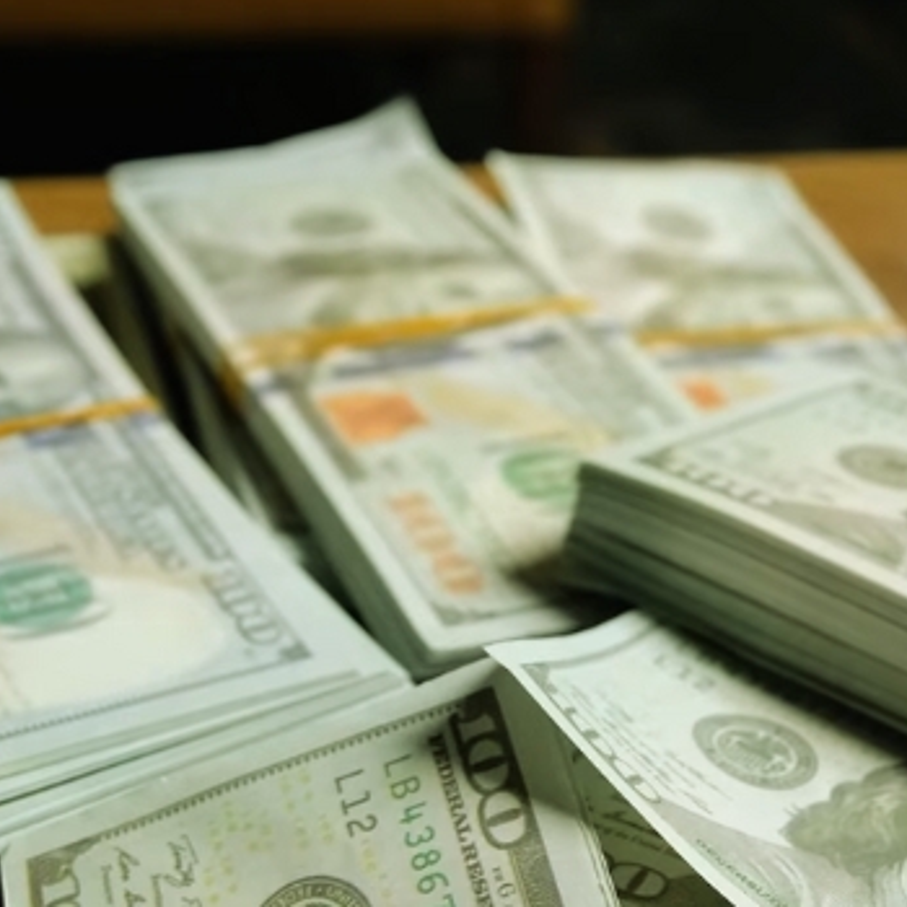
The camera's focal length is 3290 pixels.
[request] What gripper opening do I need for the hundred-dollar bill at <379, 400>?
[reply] 6.0 cm
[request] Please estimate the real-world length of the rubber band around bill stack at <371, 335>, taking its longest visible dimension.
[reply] 6.6 cm
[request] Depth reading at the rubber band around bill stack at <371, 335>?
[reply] 59.3 cm
